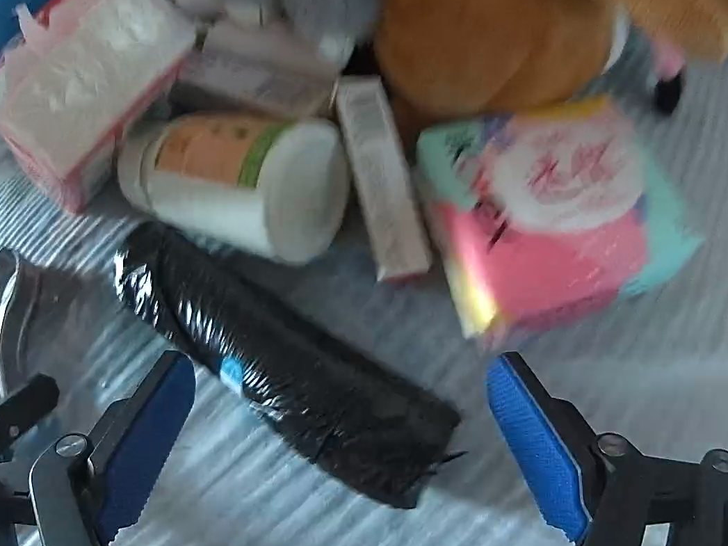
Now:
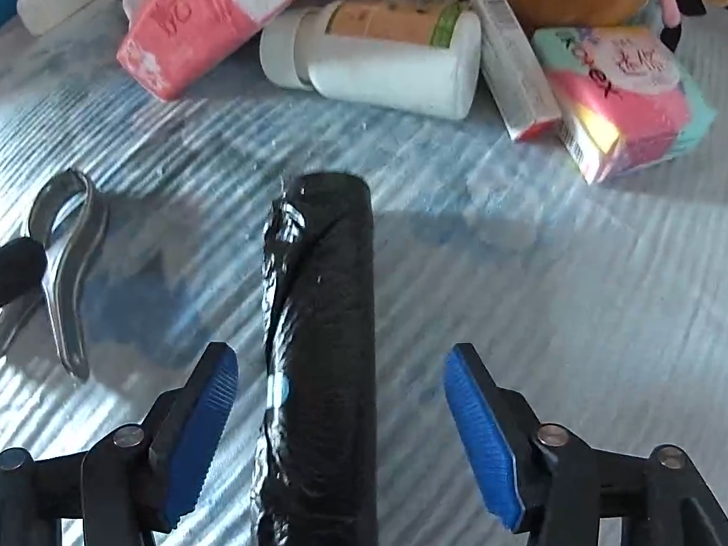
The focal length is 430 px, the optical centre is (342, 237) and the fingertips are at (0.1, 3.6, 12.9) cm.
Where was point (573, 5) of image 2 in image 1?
[472, 91]
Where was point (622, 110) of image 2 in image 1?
[515, 270]
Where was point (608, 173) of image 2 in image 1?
[500, 348]
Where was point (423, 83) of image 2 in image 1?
[242, 228]
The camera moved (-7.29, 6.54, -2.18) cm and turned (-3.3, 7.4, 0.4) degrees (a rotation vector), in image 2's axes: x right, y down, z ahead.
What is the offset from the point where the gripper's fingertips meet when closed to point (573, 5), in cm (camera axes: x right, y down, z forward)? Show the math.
Match in image 1: (472, 91)
Lens distortion: too large to triangulate
Depth by eye ≈ 16.8 cm
Right of the camera ≈ 11.5 cm
Down from the camera ≈ -11.5 cm
Offset = (right, down, depth) − fingertips = (11.5, -11.5, 16.8) − (0.1, 3.6, 12.9) = (11.4, -15.1, 3.9) cm
Between the fingers? no
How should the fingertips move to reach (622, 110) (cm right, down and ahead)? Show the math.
Match in image 1: (515, 270)
Lens distortion: too large to triangulate
Depth by eye ≈ 14.4 cm
Right of the camera ≈ 11.6 cm
Down from the camera ≈ -5.2 cm
Offset = (right, down, depth) − fingertips = (11.6, -5.2, 14.4) − (0.1, 3.6, 12.9) = (11.5, -8.8, 1.5) cm
Between the fingers? no
